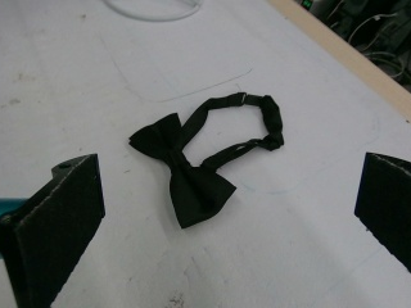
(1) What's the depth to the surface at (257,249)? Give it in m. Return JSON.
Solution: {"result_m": 0.200}
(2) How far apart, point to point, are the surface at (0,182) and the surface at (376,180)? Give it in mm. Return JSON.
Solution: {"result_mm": 236}
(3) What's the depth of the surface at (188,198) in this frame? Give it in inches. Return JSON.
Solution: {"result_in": 7.8}
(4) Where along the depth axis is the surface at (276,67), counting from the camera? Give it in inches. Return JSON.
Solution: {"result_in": 12.5}
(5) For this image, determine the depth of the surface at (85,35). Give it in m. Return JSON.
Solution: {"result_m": 0.308}
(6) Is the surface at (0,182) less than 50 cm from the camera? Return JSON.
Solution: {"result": true}
